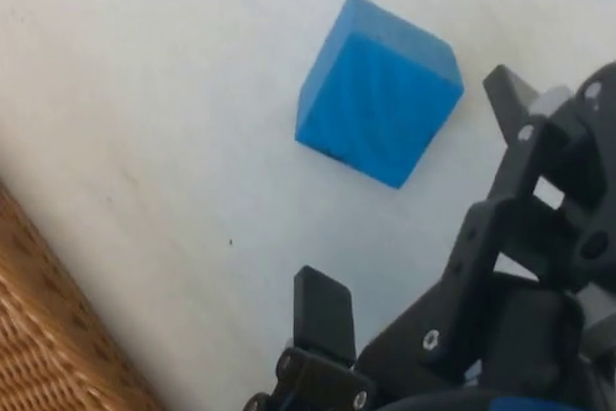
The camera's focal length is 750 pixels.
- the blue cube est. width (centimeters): 6
